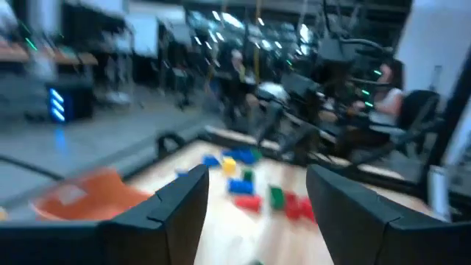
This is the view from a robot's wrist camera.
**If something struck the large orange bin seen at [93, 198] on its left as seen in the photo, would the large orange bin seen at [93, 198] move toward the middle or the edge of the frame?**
the middle

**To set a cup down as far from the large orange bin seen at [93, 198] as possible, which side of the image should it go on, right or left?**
right

